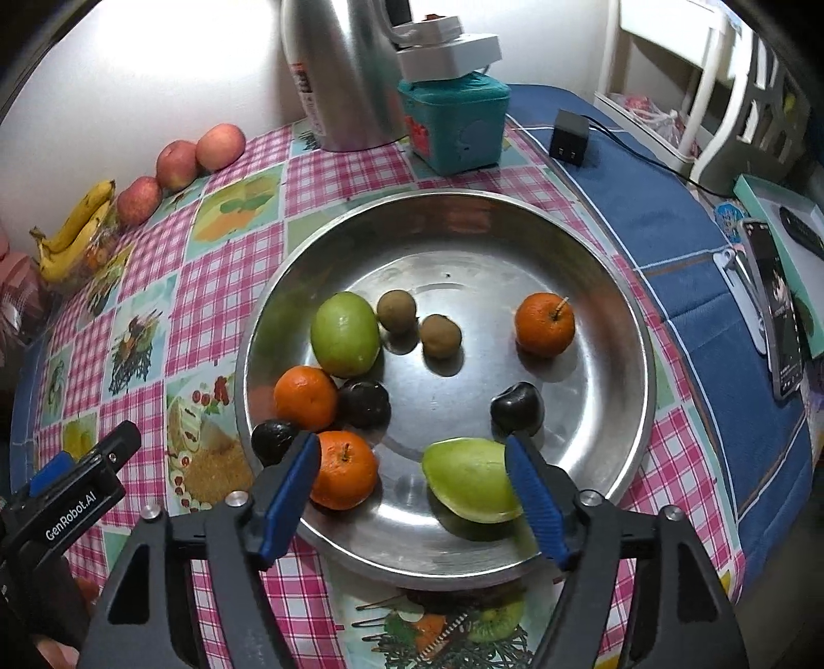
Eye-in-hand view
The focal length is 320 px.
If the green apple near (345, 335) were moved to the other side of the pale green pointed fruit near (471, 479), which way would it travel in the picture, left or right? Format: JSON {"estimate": "right"}
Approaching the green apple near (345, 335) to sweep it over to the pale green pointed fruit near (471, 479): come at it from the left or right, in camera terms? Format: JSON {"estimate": "left"}
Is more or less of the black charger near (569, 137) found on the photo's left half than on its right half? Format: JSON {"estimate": "less"}
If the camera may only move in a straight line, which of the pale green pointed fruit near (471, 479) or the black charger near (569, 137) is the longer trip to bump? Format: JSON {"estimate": "the black charger"}
